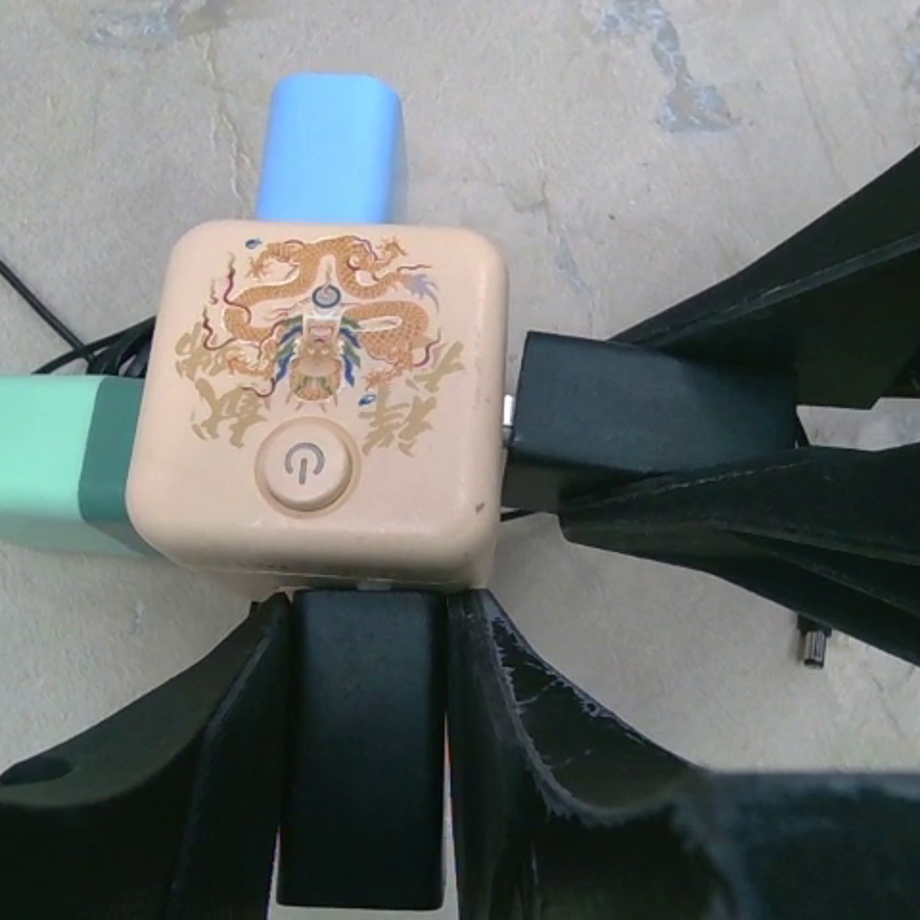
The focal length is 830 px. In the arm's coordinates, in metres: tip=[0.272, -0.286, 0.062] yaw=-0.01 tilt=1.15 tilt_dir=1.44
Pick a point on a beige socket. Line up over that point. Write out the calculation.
Beige socket: at (315, 478)
Where the gripper would land: (382, 602)
Gap right in the image ≈ -0.017 m
Gap up in the image ≈ 0.014 m
Image right, in the arm's axes = (cos(yaw), sin(yaw)) = (cos(-0.01), sin(-0.01)) = (1.000, -0.010)
Image up, in the arm's axes = (-sin(yaw), cos(yaw)) = (0.010, 1.000)
Move = gap right × image right + gap up × image up = -0.017 × (1.000, -0.010) + 0.014 × (0.010, 1.000) = (-0.017, 0.014) m
New position = tip + move = (0.272, -0.286) + (-0.017, 0.014) = (0.255, -0.272) m
Length of the move = √((-0.017)² + 0.014²) = 0.022 m
Lined up already (within 0.02 m)? 0.022 ≥ 0.02, so no
